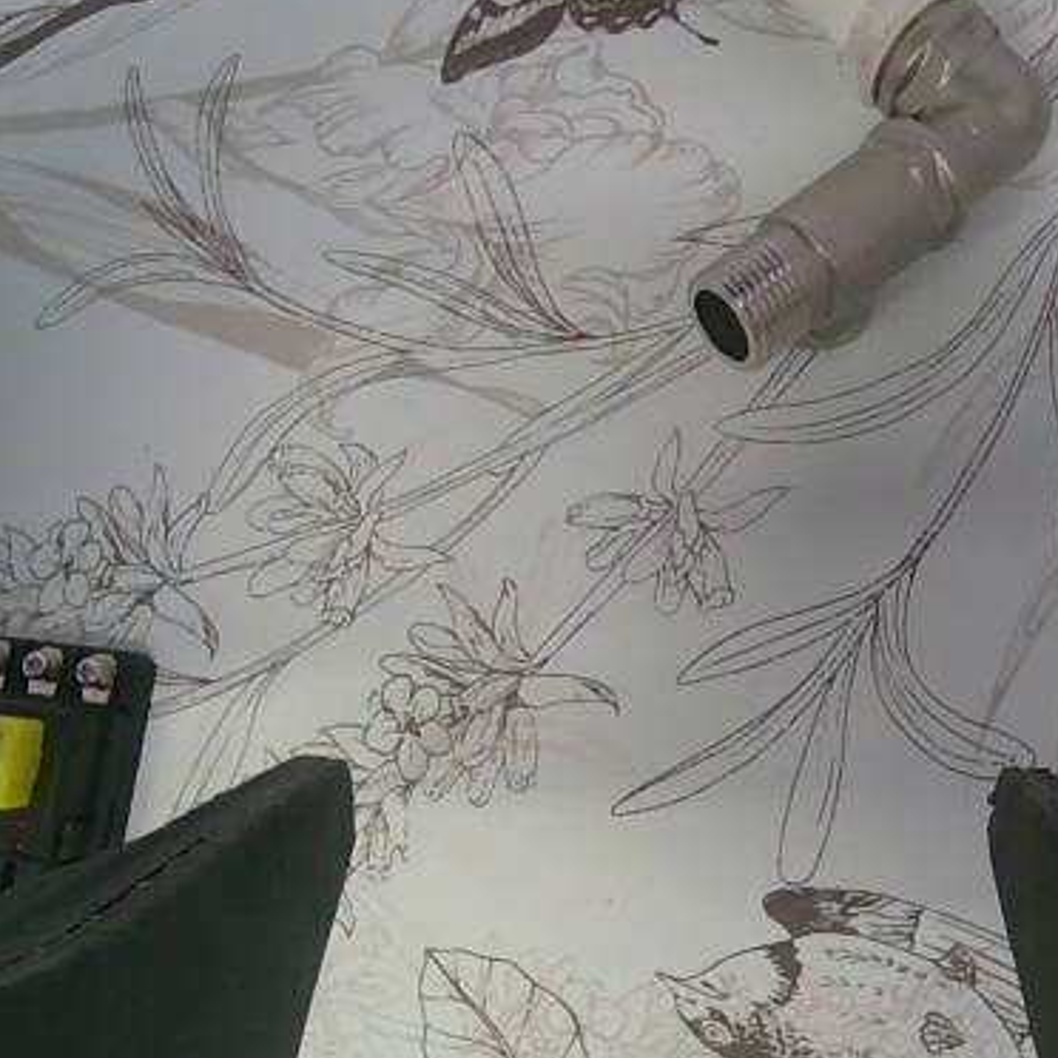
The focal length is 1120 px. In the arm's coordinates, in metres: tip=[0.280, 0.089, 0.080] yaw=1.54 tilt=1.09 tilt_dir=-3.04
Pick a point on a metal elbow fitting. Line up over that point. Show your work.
Metal elbow fitting: at (965, 106)
Spot straight below the gripper: (748, 819)
Gap right in the image ≈ 0.048 m
Gap up in the image ≈ 0.130 m
Image right, in the arm's axes = (cos(yaw), sin(yaw)) = (cos(1.54), sin(1.54)) = (0.031, 1.000)
Image up, in the arm's axes = (-sin(yaw), cos(yaw)) = (-1.000, 0.031)
Move = gap right × image right + gap up × image up = 0.048 × (0.031, 1.000) + 0.130 × (-1.000, 0.031) = (-0.129, 0.052) m
Goal = tip + move = (0.280, 0.089) + (-0.129, 0.052) = (0.151, 0.141) m
Distance to move = √((-0.129)² + 0.052²) = 0.139 m
Lined up before moving (within 0.02 m)? 0.139 ≥ 0.02, so no
